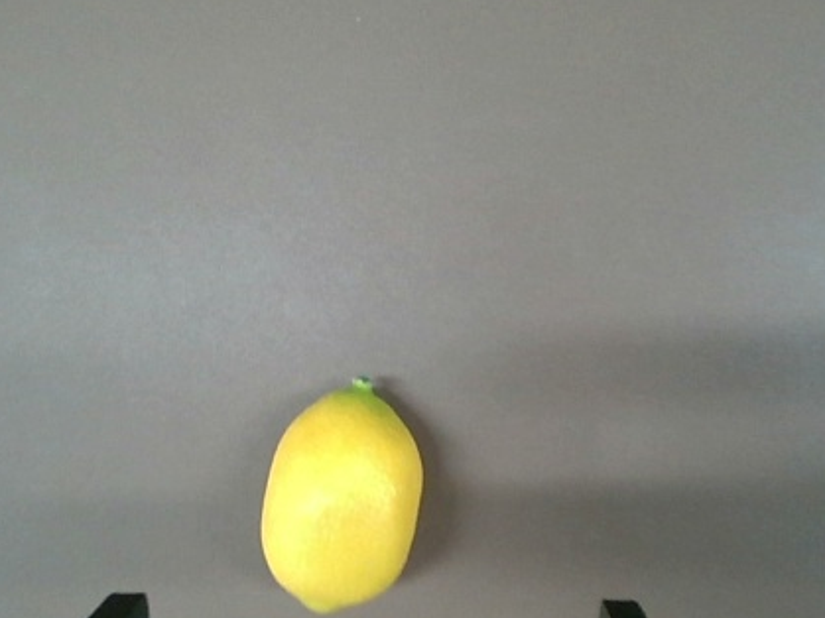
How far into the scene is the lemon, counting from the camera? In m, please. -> About 0.286 m
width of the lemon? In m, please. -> About 0.062 m
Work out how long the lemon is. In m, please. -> About 0.096 m
